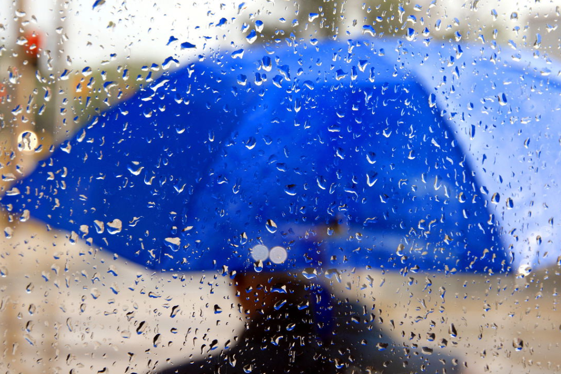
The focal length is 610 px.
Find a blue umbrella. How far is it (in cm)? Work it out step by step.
Position in the image: (304, 162)
Endpoints: (2, 201), (556, 138)
Size in the image = √((556 - 2)² + (201 - 138)²) = 558 px
Physical size ≈ 92.0 cm
Distance from the camera = focal length · physical size / size in the image = 610 · 92.0 / 558 = 100.6 cm
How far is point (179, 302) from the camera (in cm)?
97.0
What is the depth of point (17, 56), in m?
0.940
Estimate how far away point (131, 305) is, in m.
0.959
